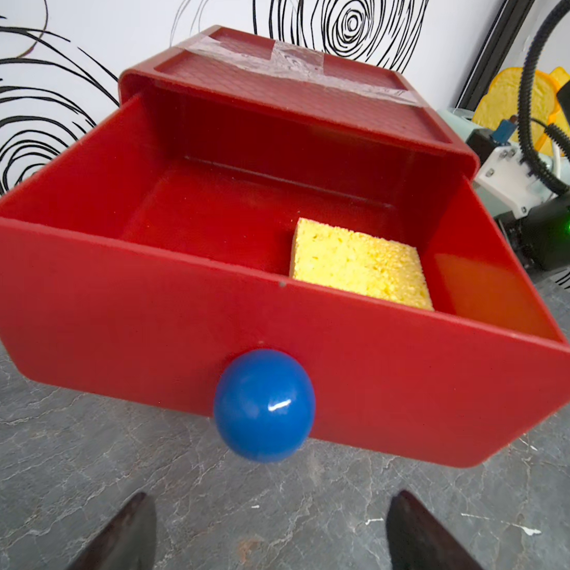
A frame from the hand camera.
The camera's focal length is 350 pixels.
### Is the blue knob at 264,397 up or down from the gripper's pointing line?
up

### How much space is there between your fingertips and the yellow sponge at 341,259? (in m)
0.127

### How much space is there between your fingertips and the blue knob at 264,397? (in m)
0.028

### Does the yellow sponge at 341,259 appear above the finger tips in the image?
yes

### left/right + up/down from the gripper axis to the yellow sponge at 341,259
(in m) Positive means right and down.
(0.039, -0.024)

